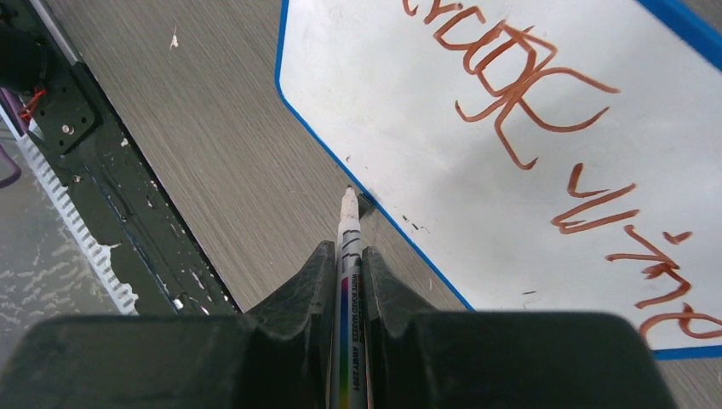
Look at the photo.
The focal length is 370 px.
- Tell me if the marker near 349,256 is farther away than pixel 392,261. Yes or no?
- No
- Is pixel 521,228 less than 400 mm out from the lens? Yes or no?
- Yes
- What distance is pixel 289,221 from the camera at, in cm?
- Maybe 34.8 cm.
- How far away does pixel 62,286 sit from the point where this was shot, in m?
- Around 0.422 m.
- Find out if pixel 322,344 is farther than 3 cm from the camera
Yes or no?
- Yes
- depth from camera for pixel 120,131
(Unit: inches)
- 15.2 in, roughly.
